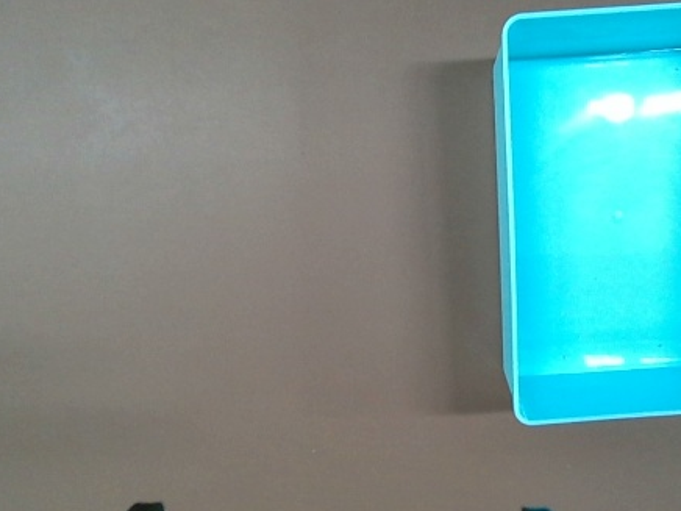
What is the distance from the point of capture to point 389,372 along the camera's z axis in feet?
1.937

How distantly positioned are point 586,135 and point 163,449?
517 millimetres

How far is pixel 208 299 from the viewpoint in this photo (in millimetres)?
598

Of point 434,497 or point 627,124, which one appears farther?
point 434,497

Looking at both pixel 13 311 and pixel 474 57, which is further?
pixel 13 311

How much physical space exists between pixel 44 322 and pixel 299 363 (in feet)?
0.833

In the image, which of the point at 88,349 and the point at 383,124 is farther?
the point at 88,349

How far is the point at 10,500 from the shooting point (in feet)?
2.090

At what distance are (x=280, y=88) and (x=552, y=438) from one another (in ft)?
1.411

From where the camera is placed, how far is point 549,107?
554 mm

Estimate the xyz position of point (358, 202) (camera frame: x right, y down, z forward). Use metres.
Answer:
(0.018, -0.049, 0.576)

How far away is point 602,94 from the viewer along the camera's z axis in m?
0.549

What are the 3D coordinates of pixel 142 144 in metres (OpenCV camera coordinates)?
(-0.183, -0.102, 0.588)

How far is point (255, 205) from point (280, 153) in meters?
0.054

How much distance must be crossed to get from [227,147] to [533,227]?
0.297 m

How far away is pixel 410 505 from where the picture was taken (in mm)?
603

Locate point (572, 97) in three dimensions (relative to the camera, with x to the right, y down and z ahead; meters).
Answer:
(0.214, -0.145, 0.551)

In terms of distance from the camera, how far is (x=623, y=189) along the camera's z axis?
1.824ft

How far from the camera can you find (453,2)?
0.551 m

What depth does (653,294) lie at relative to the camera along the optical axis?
563 mm

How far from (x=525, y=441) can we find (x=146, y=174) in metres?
0.453
